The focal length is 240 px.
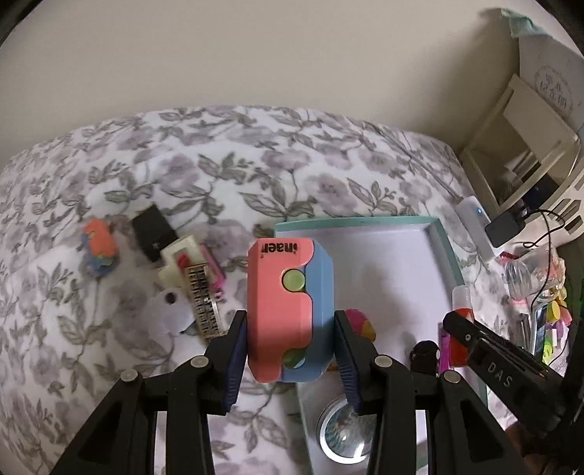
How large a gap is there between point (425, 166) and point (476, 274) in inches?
8.39

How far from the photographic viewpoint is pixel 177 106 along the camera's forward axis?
1.260 feet

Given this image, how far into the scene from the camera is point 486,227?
11.67 inches

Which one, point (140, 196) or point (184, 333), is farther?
point (140, 196)

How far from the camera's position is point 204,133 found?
0.35 metres

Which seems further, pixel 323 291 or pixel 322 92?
pixel 322 92

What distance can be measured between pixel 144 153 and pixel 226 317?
291mm

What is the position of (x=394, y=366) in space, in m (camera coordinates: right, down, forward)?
(0.036, 0.044, 0.069)

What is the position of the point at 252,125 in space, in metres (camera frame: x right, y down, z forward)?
(-0.065, -0.188, 0.366)

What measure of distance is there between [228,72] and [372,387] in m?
0.47

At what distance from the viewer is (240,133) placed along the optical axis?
1.154ft

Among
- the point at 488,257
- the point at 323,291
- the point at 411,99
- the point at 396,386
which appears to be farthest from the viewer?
the point at 411,99

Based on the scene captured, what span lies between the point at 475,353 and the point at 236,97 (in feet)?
1.62

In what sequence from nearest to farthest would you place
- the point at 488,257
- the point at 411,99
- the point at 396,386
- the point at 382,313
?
the point at 396,386
the point at 382,313
the point at 488,257
the point at 411,99

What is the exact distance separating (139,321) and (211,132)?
297mm

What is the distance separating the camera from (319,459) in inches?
6.07

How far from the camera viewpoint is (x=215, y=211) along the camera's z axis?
276mm

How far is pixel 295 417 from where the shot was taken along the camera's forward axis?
178mm

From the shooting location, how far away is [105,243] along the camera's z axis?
0.21 m

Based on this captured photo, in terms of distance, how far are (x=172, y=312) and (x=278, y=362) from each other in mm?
113

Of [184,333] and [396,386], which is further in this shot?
[184,333]

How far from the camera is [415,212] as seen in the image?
327 millimetres

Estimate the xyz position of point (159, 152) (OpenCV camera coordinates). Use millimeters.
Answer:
(-203, -135, 314)
